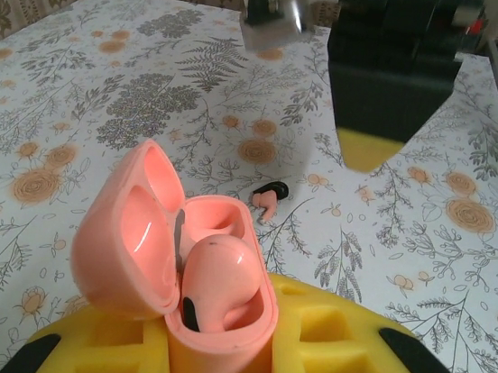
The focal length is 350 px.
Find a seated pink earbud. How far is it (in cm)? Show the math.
Pixel: (222, 271)
Edge pixels: (182, 283), (261, 283)
Size in pixels = 261 - 182 = 79 px
Actual size ≈ 1.4 cm
Depth = focal length × actual size / size in pixels = 350 × 1.4 / 79 = 6.2 cm
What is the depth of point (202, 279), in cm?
6.2
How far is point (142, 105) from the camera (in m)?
0.426
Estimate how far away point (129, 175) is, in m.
0.074
